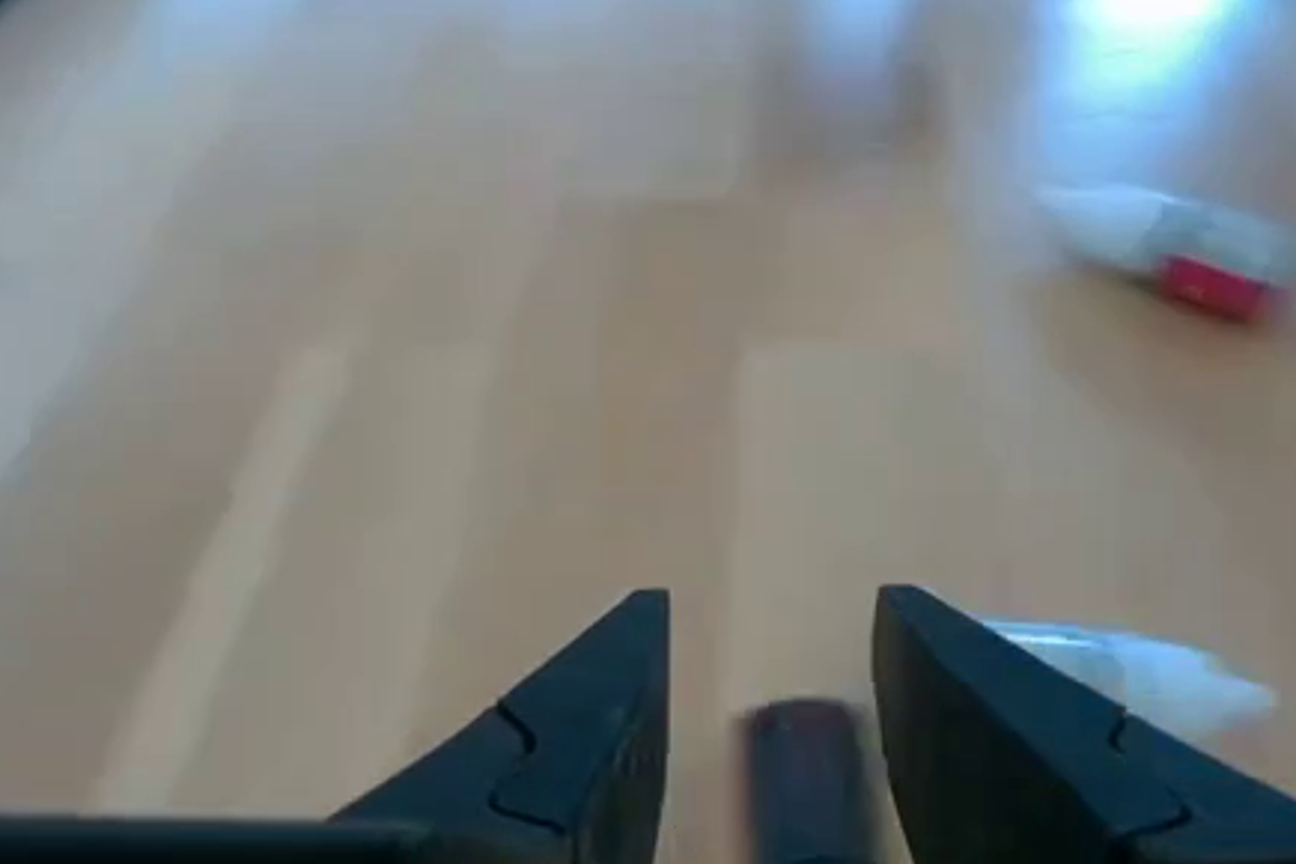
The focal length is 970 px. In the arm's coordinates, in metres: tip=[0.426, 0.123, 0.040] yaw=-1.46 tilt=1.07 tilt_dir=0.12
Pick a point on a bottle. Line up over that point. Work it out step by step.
Bottle: pixel (805, 817)
Where the gripper would land: (738, 754)
Error right in the picture ≈ 0.008 m
Error up in the picture ≈ -0.011 m
Picture right, in the arm's axes = (cos(yaw), sin(yaw)) = (cos(-1.46), sin(-1.46)) = (0.111, -0.994)
Picture up, in the arm's axes = (-sin(yaw), cos(yaw)) = (0.994, 0.111)
Move = error right · picture right + error up · picture up = 0.008 · (0.111, -0.994) + (-0.011) · (0.994, 0.111) = (-0.010, -0.009) m
Target = tip + move = (0.426, 0.123) + (-0.010, -0.009) = (0.416, 0.114) m
Length of the move = √((-0.010)² + (-0.009)²) = 0.013 m
Lined up to begin with (within 0.02 m)? 0.013 < 0.02, so yes
